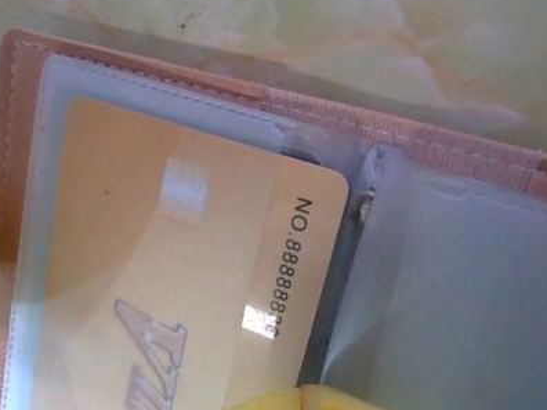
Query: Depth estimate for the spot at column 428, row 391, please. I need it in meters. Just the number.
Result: 0.086
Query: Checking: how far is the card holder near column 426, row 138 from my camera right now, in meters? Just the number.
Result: 0.084
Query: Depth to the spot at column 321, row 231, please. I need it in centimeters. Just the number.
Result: 8.8
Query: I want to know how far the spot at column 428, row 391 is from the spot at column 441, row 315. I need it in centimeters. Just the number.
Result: 1.3
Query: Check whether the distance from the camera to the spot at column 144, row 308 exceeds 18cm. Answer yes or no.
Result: no
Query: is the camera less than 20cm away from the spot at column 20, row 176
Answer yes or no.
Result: yes
